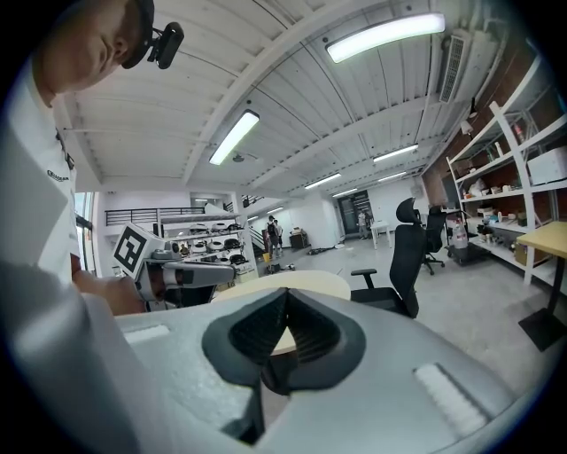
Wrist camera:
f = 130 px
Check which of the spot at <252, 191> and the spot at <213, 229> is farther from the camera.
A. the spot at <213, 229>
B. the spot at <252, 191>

B.

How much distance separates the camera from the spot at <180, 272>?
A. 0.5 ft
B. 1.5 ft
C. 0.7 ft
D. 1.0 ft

A.

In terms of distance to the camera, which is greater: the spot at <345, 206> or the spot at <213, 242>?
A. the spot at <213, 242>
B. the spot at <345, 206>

B.

